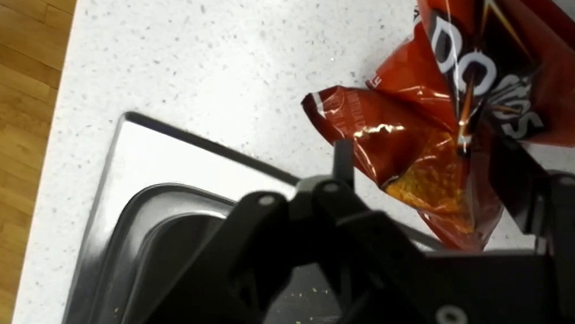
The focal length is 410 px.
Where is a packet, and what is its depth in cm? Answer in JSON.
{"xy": [499, 59], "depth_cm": 15.1}
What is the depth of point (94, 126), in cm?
26.3
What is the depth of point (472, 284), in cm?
8.7
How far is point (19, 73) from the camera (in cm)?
121.2
